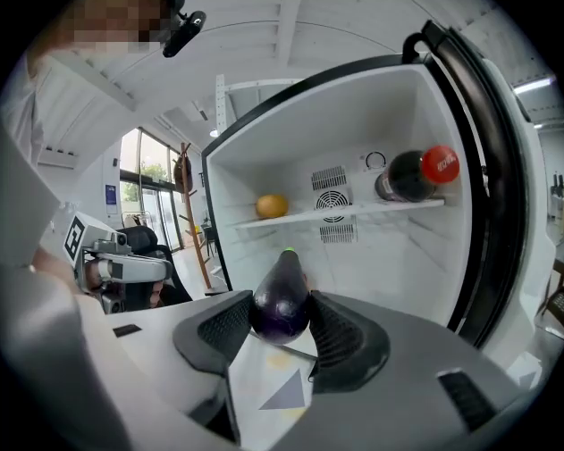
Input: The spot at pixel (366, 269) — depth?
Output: 31.5 cm
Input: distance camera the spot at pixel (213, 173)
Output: 25.4 cm
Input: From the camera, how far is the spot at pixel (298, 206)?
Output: 38.0 cm
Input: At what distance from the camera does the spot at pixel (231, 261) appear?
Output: 27.8 cm
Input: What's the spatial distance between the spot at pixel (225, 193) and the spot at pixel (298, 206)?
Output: 19.8 cm
